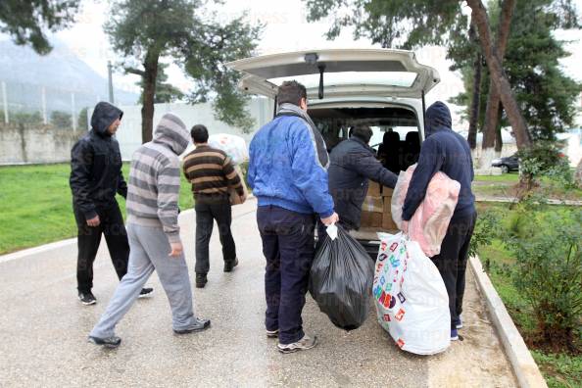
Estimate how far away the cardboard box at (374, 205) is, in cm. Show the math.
Endpoints: (362, 204), (383, 204)
Actual span ≈ 21.6 cm
Span in pixels = 383 - 362 = 21 px
Focal length ≈ 460 px
Depth = focal length × actual span / span in pixels = 460 × 21.6 / 21 = 473.1 cm
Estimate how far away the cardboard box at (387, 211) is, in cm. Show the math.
Endpoints: (385, 195), (392, 231)
Actual span ≈ 38.5 cm
Span in pixels = √((392 - 385)² + (231 - 195)²) = 37 px
Depth = focal length × actual span / span in pixels = 460 × 38.5 / 37 = 478.6 cm
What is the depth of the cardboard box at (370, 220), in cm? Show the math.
Endpoints: (361, 219), (382, 219)
Actual span ≈ 22.3 cm
Span in pixels = 382 - 361 = 21 px
Depth = focal length × actual span / span in pixels = 460 × 22.3 / 21 = 488.5 cm
